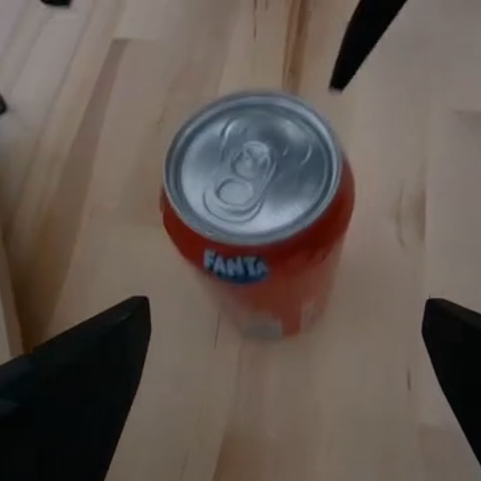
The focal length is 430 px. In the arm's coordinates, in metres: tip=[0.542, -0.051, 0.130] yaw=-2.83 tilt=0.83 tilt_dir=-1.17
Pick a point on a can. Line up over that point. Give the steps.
Can: at (258, 213)
Spot straight below the gripper: (297, 394)
Error right in the image ≈ -0.008 m
Error up in the image ≈ 0.033 m
Image right, in the arm's axes = (cos(yaw), sin(yaw)) = (cos(-2.83), sin(-2.83)) = (-0.952, -0.307)
Image up, in the arm's axes = (-sin(yaw), cos(yaw)) = (0.307, -0.952)
Move = error right · image right + error up · image up = -0.008 · (-0.952, -0.307) + 0.033 · (0.307, -0.952) = (0.018, -0.029) m
Goal = tip + move = (0.542, -0.051) + (0.018, -0.029) = (0.560, -0.080) m
Distance to move = √(0.018² + (-0.029)²) = 0.034 m
Lined up before the move (within 0.02 m)? 0.034 ≥ 0.02, so no
